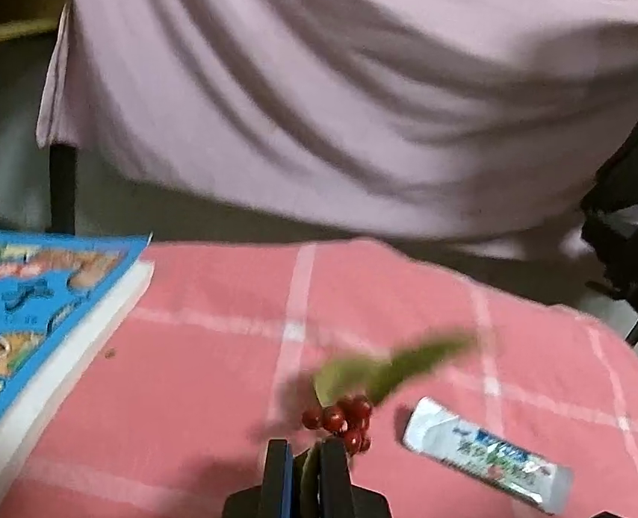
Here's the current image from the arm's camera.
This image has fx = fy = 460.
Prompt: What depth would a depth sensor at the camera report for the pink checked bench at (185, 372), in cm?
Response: ~17.2 cm

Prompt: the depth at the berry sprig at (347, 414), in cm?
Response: ~13.5 cm

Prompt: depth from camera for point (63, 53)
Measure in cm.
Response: ~73.9 cm

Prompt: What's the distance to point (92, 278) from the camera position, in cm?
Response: ~18.8 cm

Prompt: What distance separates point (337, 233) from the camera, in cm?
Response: ~104.1 cm

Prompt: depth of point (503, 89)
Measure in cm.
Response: ~82.9 cm

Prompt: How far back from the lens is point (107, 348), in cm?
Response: ~17.7 cm

